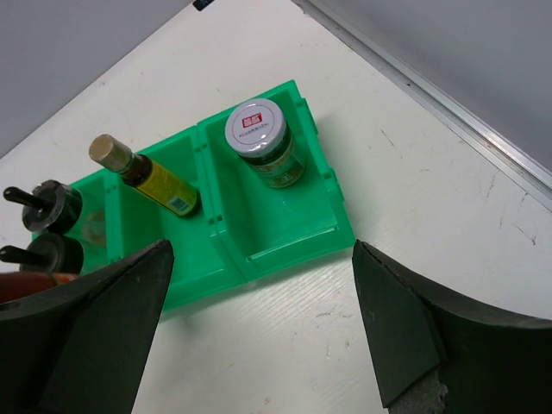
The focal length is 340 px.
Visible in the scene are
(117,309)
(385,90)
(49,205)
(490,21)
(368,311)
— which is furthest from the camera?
(385,90)

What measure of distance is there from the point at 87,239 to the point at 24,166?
308mm

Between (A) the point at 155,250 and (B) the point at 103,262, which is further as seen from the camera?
(B) the point at 103,262

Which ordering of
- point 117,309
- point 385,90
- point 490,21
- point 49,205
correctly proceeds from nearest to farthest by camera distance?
1. point 117,309
2. point 490,21
3. point 49,205
4. point 385,90

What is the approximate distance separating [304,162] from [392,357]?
31.3 centimetres

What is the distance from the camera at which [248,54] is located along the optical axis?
1.639 ft

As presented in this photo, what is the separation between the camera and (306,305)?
0.355m

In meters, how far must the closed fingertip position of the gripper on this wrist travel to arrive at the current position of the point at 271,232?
0.243

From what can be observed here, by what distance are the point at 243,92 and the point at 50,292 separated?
434 mm

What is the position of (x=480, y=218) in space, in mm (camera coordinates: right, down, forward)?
(201, 6, 328)

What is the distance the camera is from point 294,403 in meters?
0.328

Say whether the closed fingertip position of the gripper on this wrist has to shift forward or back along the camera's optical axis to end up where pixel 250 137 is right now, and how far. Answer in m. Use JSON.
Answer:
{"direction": "forward", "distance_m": 0.176}

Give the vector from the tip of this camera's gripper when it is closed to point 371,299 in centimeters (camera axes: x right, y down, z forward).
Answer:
(4.1, 1.5, -2.8)

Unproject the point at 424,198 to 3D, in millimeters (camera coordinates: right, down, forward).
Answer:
(155, -14, 352)

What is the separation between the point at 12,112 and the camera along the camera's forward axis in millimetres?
573

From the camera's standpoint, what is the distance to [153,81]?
0.547 meters

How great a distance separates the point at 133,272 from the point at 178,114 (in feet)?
1.447

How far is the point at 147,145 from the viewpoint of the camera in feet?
1.657

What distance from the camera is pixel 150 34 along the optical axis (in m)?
0.592

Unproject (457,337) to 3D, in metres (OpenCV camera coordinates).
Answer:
(0.035, 0.024, 0.064)

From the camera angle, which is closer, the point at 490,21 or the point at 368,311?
the point at 368,311

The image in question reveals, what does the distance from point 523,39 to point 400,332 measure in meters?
0.323

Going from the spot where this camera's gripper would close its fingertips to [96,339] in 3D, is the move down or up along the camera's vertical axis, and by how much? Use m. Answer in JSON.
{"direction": "down", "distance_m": 0.017}

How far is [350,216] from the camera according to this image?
0.371 meters

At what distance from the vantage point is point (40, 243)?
1.142 ft

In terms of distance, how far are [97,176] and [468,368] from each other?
0.434 metres

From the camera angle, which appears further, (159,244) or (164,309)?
(164,309)
